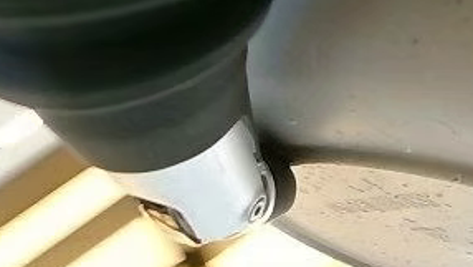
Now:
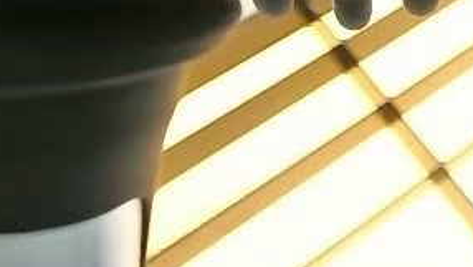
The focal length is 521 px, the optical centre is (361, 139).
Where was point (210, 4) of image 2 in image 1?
on the gripper
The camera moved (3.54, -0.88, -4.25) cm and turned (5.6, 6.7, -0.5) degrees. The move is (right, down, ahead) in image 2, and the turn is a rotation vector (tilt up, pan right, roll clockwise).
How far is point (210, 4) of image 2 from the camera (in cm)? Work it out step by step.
Same point in image 1: it moves with the camera, so can't triangulate
Depth by eye ≈ 6.9 cm
